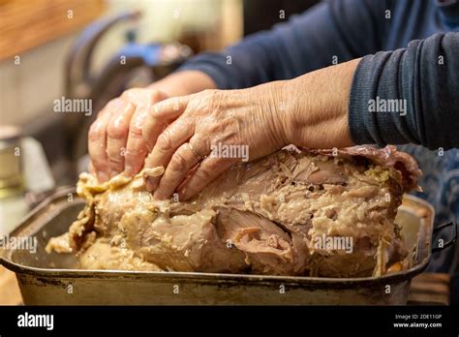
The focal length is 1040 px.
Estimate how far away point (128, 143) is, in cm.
105.2
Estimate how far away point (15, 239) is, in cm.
105.0
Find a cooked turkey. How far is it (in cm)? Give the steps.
Pixel: (253, 219)
Edges: (49, 242), (415, 184)
Size in the image = sqrt((415 - 49)^2 + (242 - 184)^2) = 371 px
Physical size: about 36.0 cm
Depth = focal length * physical size / size in the image = 1040 * 36.0 / 371 = 100.9 cm
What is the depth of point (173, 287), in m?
0.95
